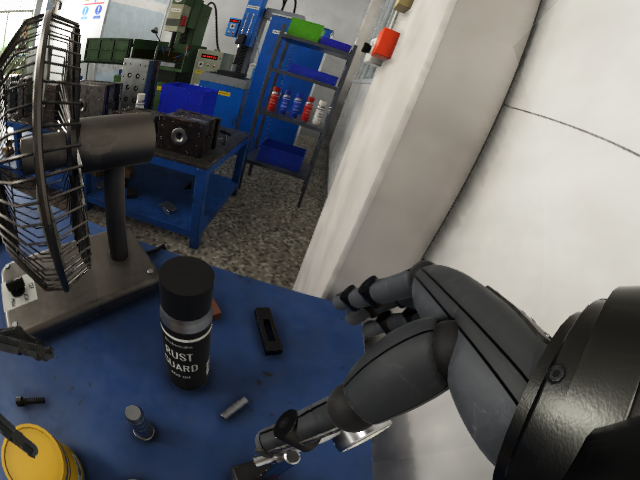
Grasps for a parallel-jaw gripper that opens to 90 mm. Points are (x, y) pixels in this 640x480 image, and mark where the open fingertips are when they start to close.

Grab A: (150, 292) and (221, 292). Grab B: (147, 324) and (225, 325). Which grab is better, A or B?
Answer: A

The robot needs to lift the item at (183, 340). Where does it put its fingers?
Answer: [[150, 294], [222, 297]]

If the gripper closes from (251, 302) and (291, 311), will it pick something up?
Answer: No

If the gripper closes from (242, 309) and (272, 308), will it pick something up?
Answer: No

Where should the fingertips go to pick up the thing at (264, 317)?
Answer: [[253, 332], [280, 330]]

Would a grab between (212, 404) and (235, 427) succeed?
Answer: Yes

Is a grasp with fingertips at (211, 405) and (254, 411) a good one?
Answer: No

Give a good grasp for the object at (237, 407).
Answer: [[225, 400], [242, 417]]

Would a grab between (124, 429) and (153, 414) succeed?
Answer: Yes

